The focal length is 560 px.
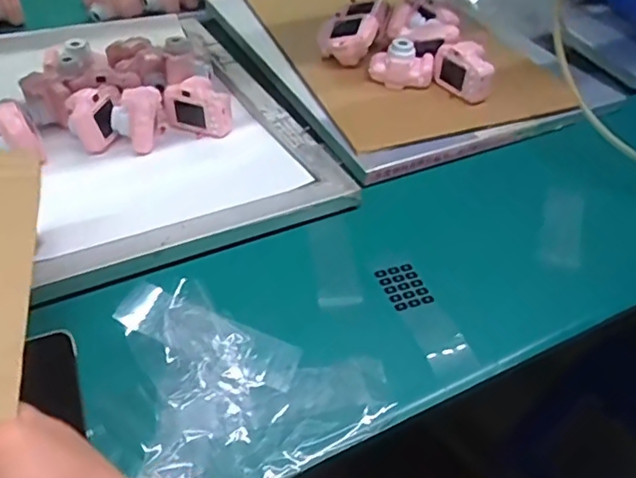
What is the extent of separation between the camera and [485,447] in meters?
1.064

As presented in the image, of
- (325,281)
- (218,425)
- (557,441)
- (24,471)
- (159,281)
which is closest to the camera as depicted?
(24,471)

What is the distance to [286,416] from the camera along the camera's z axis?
41.6 centimetres

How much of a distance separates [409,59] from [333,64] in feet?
0.389

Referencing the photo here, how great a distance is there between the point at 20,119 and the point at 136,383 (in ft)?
1.140

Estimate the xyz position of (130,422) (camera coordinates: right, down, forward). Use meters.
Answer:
(-0.134, 0.132, 0.403)

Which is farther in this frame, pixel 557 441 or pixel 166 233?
pixel 557 441

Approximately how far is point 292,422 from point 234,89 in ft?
1.618

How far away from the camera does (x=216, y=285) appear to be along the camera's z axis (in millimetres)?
546

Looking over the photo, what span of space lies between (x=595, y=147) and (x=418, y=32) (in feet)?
0.893

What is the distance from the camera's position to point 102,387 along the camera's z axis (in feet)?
1.387

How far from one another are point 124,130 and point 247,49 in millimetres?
266

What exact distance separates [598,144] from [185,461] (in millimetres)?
574

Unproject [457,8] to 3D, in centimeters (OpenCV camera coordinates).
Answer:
(24.6, -40.8, 99.3)

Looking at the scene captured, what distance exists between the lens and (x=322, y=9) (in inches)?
40.90

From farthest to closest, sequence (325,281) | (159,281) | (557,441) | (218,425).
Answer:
(557,441), (325,281), (159,281), (218,425)

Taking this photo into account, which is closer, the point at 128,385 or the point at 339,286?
the point at 128,385

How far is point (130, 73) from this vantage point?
0.689 m

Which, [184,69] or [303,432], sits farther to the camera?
[184,69]

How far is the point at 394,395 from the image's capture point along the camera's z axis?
432 mm

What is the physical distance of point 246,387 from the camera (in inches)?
16.62

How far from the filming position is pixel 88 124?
0.635 m

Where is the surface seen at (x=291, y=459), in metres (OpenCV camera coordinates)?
(-0.019, 0.154, 0.393)
